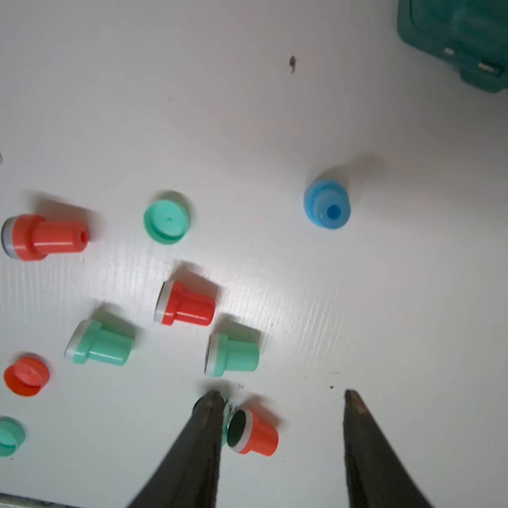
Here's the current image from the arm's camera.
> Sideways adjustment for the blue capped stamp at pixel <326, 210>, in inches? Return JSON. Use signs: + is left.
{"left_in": -0.9}
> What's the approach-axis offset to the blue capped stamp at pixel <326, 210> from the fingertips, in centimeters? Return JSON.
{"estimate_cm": 7.8}
